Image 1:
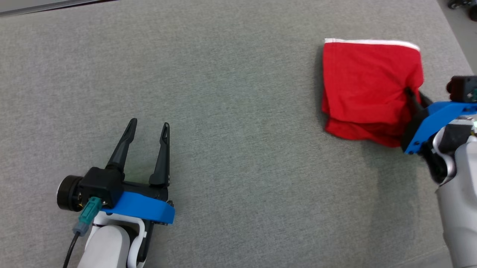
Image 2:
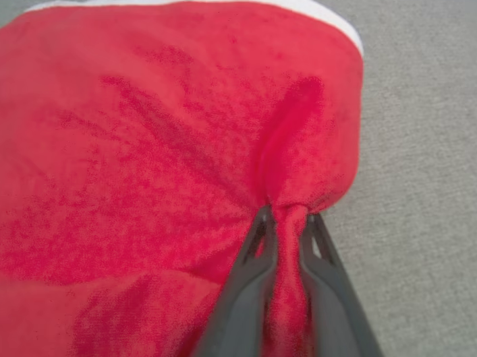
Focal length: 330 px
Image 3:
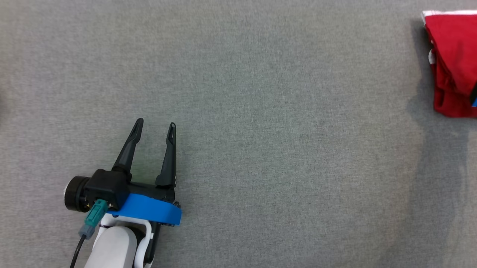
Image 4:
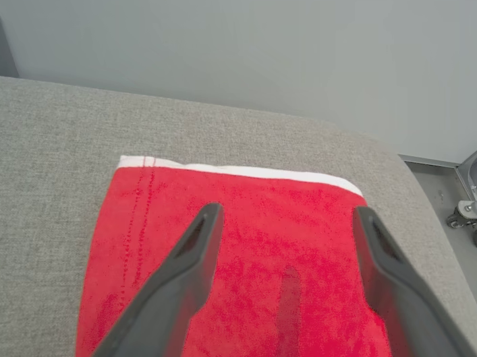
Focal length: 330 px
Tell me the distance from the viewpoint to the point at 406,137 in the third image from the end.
5.4 inches

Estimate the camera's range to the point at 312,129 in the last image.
10.8 inches

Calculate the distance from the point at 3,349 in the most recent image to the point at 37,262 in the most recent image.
1.5 inches

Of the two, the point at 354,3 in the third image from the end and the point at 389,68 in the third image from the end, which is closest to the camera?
The point at 389,68 in the third image from the end

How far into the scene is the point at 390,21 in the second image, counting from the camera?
6.9 inches

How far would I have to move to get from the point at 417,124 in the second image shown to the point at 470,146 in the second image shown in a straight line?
1.0 inches

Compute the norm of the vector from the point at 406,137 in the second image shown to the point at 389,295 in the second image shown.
2.7 inches

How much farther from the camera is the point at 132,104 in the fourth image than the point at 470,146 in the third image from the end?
4.3 inches

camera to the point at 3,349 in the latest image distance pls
5.4 inches

